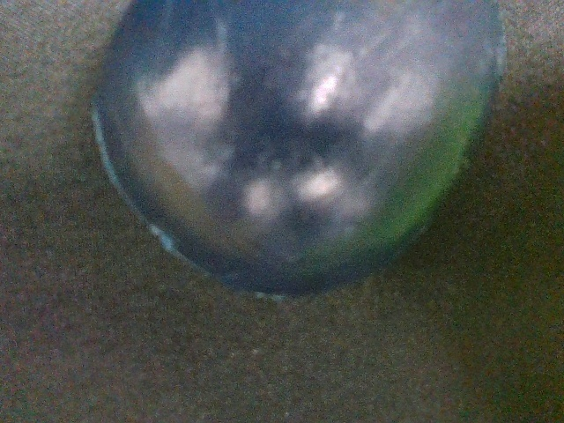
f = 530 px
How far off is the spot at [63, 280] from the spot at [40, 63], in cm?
around 3.6 centimeters

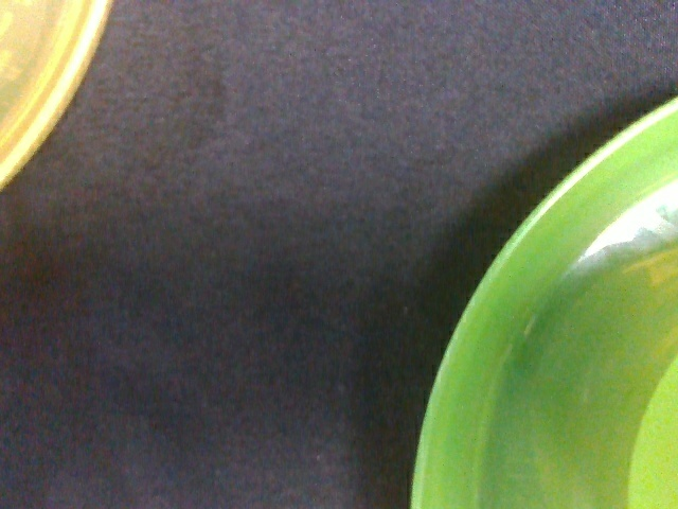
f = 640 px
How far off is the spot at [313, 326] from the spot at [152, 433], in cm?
around 4.2 centimeters

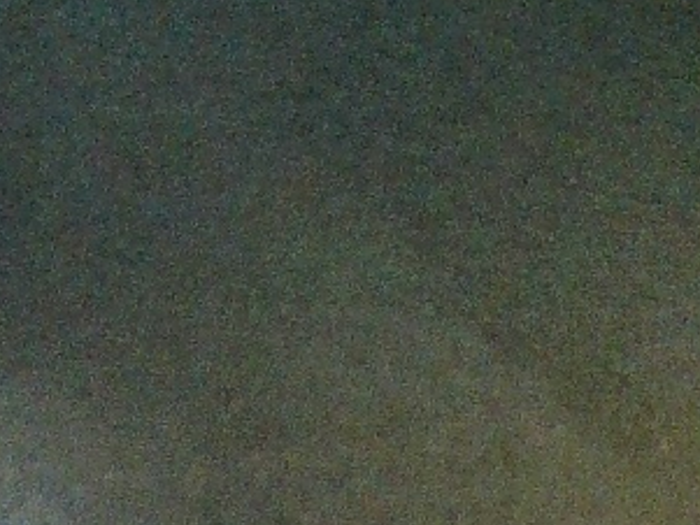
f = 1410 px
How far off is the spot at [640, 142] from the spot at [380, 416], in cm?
around 3.9 centimeters

